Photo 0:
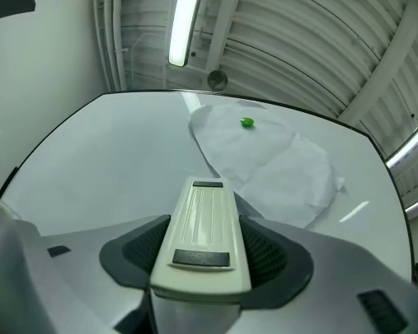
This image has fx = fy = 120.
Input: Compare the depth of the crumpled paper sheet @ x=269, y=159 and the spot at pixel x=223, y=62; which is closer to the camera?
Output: crumpled paper sheet @ x=269, y=159
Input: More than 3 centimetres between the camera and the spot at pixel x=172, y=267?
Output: yes
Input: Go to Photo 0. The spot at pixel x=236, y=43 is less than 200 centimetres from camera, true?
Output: yes
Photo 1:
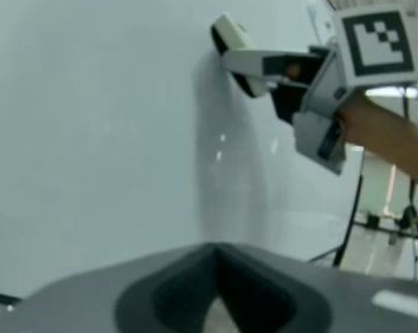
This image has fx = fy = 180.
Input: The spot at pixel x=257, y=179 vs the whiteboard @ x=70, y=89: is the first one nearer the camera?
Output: no
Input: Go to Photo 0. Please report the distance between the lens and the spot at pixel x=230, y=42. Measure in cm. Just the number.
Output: 94.1
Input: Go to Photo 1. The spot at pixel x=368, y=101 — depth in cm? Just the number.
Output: 13.2
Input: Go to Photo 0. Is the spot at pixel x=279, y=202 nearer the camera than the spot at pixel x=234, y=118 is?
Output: yes
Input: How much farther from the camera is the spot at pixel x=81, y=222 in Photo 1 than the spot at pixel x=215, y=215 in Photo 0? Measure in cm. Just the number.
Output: 7.4
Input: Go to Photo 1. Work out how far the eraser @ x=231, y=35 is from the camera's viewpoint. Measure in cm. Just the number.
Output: 18.4
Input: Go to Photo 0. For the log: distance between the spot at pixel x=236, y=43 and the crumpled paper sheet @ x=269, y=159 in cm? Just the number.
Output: 148.0
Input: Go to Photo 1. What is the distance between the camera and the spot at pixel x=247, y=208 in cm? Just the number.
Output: 30.3
